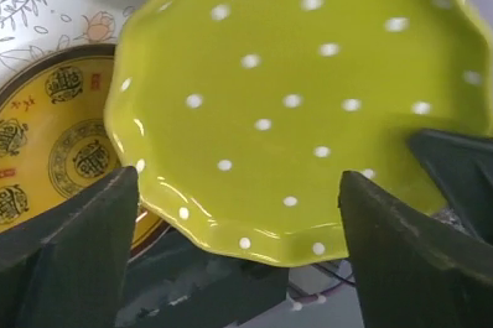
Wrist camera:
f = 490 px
The forward distance from the fingertips along the approach axis to the plate at pixel [301, 88] is 4 inches.
To reach the plate at pixel [301, 88], the hand has to go right.
